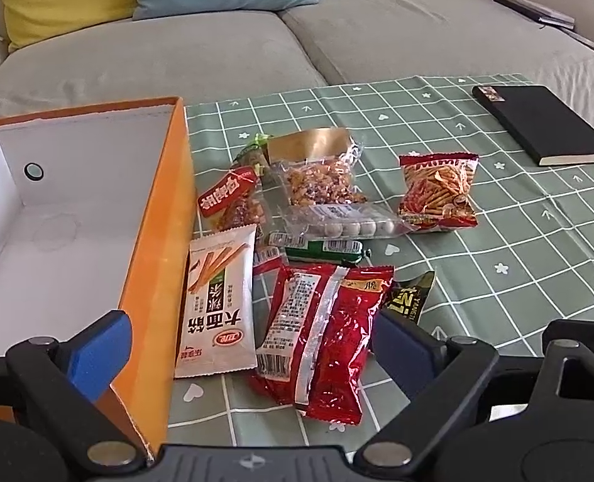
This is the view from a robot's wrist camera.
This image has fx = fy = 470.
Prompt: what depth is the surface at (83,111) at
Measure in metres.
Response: Roughly 0.410 m from the viewpoint.

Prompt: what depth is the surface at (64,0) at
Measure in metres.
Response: Roughly 0.950 m from the viewpoint.

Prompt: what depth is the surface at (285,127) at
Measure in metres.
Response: Roughly 0.592 m from the viewpoint.

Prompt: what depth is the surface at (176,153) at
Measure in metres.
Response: Roughly 0.378 m from the viewpoint.

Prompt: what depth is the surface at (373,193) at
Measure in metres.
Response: Roughly 0.485 m from the viewpoint.

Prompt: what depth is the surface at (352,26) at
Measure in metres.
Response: Roughly 0.874 m from the viewpoint.

